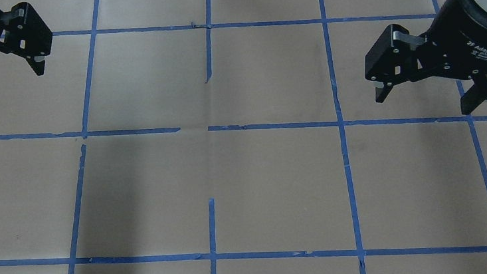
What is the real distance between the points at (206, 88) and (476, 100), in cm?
51.9
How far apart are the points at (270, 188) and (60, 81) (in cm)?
47.5
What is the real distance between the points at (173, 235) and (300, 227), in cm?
21.9
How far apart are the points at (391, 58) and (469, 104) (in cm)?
12.5
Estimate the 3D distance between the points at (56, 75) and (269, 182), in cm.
48.2
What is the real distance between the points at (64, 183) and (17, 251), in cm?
14.0
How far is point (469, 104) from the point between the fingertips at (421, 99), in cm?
4.6
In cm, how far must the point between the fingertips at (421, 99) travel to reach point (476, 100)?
5.3
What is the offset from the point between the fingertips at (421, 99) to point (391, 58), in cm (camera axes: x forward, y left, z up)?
-7.4, 6.4, 3.3
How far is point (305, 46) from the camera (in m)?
0.947
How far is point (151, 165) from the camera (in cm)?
86.0
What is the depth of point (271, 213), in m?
0.807
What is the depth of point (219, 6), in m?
0.999
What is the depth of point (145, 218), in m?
0.818
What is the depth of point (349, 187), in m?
0.823
